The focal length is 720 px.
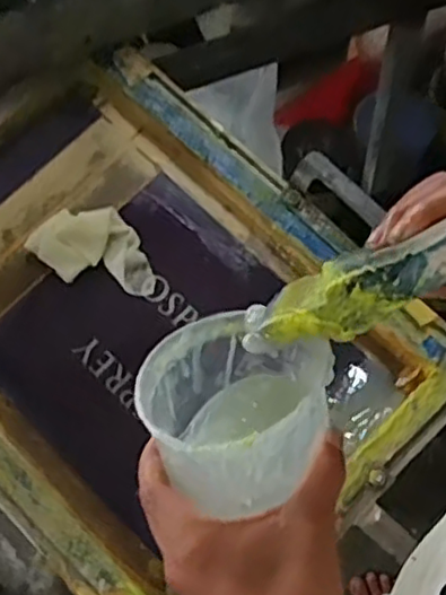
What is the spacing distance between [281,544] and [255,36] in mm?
669

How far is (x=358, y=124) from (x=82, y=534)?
0.828 m

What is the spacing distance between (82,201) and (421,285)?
0.512 meters

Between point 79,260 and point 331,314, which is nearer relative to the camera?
point 331,314

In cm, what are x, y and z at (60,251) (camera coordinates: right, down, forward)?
(-15.5, -4.0, 71.3)

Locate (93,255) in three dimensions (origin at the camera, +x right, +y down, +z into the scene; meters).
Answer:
(-0.125, -0.036, 0.721)

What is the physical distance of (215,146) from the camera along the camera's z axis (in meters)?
0.740

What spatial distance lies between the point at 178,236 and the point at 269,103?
0.477 meters

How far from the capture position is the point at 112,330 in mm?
702

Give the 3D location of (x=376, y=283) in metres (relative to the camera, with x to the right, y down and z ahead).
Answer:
(0.063, -0.004, 0.305)

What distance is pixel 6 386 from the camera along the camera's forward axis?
0.680m

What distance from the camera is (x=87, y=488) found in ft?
2.105

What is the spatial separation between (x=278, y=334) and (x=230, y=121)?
105.4 cm

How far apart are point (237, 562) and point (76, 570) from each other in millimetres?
296

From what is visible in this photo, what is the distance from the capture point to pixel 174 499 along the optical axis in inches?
14.49

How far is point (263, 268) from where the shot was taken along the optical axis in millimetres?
721

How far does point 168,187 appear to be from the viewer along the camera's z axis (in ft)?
2.479

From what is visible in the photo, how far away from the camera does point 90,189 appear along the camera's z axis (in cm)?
76.0

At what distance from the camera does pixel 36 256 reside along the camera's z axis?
0.731m
